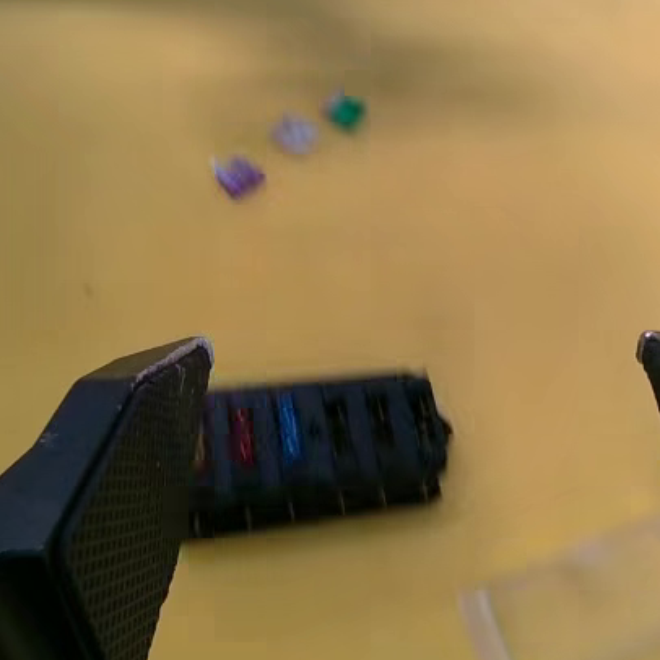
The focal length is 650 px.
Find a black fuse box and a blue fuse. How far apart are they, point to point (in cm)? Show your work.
Black fuse box: at (296, 451), depth ~ 20.3 cm
Blue fuse: at (285, 402), depth ~ 21.1 cm
Gap across the image ~ 1.5 cm
Depth gap = 21.1 - 20.3 = 0.8 cm
Distance = sqrt(gap across the image**2 + depth gap**2) = sqrt(1.5**2 + 0.8**2) = 1.7 cm
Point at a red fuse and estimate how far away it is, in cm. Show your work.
Pixel: (243, 421)
Edge pixels: (242, 408), (242, 464)
Span in the image = 464 - 408 = 56 px
True span ~ 1.7 cm
Distance = focal length * true span / span in the image = 650 * 1.7 / 56 = 19.7 cm
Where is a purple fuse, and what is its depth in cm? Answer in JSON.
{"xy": [238, 174], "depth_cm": 28.3}
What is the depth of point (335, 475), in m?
0.20
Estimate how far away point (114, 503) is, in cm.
6.6
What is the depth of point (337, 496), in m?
0.21
